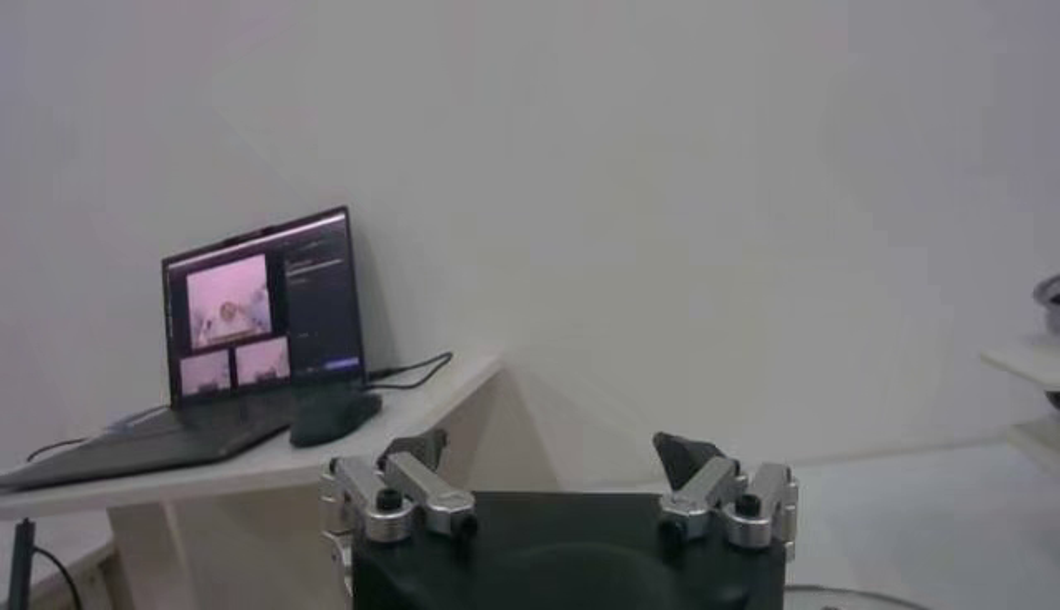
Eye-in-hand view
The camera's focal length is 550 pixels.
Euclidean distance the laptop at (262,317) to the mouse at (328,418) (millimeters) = 367
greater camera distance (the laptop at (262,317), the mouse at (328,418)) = laptop
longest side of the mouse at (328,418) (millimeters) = 88
